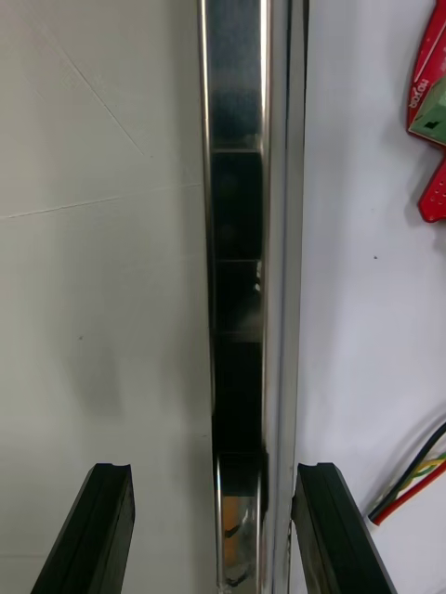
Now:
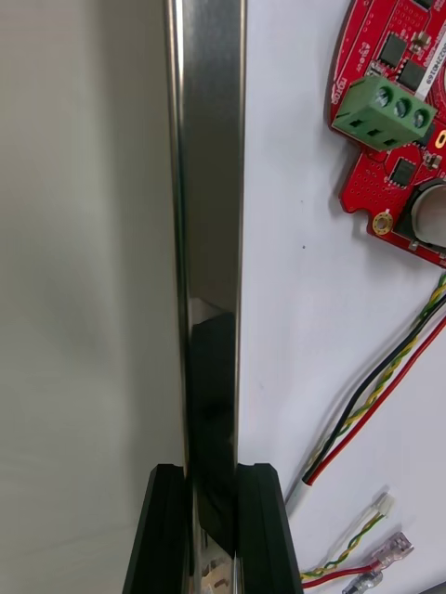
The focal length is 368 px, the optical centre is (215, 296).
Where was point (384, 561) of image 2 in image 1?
out of view
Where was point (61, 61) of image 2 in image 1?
out of view
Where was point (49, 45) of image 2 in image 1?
out of view
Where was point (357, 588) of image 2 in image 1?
out of view
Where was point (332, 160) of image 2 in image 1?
moved
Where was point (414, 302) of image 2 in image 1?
out of view
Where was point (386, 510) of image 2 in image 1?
out of view
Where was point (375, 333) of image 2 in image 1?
out of view
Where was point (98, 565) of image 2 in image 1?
out of view
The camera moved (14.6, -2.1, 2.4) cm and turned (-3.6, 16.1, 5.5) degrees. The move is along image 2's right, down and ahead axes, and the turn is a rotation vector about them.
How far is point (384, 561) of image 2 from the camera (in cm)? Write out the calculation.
Same point in image 1: out of view, so can't triangulate
Estimated depth ≈ 19.7 cm
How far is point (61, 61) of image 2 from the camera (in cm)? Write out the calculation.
Same point in image 1: out of view, so can't triangulate
Estimated depth ≈ 8.2 cm
